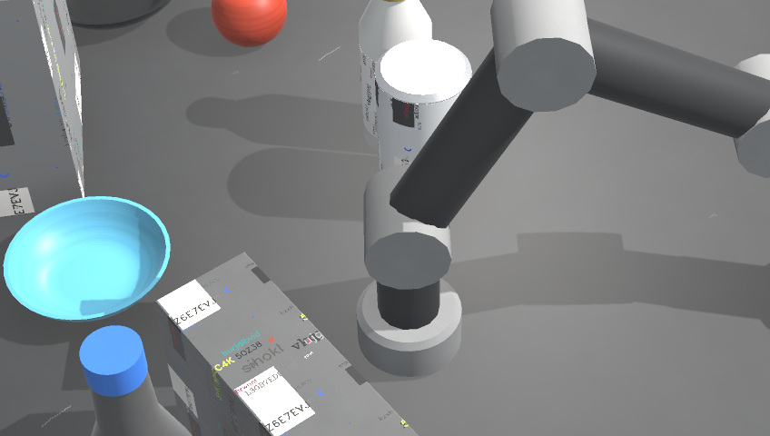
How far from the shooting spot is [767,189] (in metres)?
1.08

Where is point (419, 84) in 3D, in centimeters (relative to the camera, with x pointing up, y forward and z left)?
(8.9, 98.9, -2.3)

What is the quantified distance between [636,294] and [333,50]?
0.34 metres

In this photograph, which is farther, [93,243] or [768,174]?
[93,243]

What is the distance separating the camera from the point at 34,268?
1.04 meters

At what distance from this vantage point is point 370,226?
2.944 ft

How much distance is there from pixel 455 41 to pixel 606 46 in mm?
408

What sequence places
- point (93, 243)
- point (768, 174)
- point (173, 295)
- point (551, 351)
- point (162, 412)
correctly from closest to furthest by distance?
point (162, 412), point (173, 295), point (768, 174), point (551, 351), point (93, 243)

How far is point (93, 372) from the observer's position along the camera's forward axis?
27.25 inches

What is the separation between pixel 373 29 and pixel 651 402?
32.3cm

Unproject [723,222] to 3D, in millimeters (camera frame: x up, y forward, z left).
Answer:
(-4, 1060, -243)

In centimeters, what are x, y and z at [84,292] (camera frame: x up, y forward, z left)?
(-5.2, 102.8, 20.9)

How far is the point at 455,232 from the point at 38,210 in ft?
1.01

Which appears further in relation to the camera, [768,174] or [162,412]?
[768,174]

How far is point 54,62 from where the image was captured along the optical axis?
102.4 centimetres

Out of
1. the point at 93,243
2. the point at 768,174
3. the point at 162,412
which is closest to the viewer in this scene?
the point at 162,412

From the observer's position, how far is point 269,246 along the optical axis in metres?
1.06

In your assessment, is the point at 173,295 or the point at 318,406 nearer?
the point at 318,406

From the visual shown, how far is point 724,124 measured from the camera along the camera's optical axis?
2.888ft

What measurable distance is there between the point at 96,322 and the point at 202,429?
0.17 meters

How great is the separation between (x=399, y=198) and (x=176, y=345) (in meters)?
0.16

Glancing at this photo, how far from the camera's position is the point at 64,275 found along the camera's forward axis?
1.04m

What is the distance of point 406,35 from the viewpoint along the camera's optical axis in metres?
1.04
